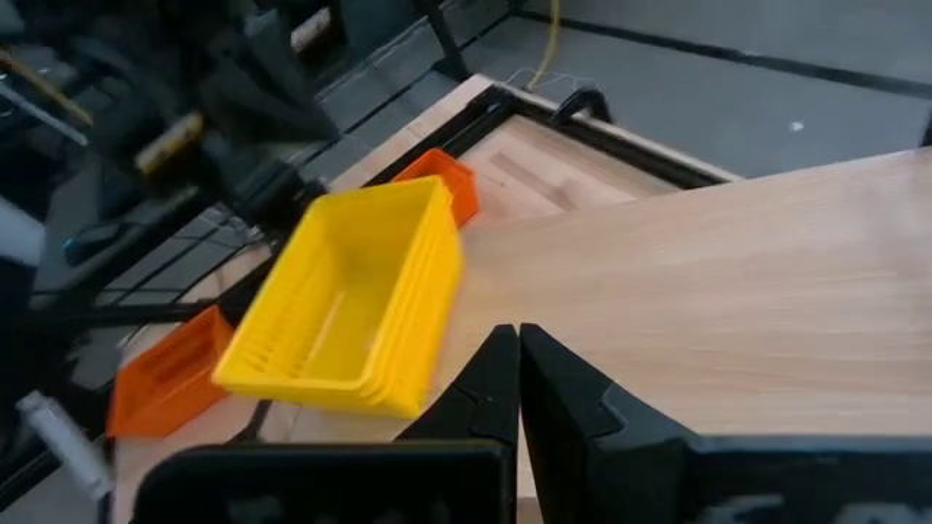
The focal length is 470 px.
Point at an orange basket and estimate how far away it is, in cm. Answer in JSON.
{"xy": [156, 412], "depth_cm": 57.6}
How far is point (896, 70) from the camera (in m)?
1.654
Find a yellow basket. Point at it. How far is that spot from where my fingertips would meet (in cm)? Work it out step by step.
Where the fingertips would meet: pixel (520, 341), depth ~ 10.9 cm
Yellow basket: pixel (338, 336), depth ~ 34.9 cm
Forward = object depth - fingertip depth = 34.9 - 10.9 = 24.0 cm
Right of the fingertips ~ -11.1 cm
Down from the fingertips ~ 3.8 cm
Total distance = sqrt(forward**2 + right**2 + down**2) = sqrt(24.0**2 + (-11.1)**2 + 3.8**2) = 26.7 cm
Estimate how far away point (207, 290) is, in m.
0.775
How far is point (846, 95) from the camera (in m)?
1.667
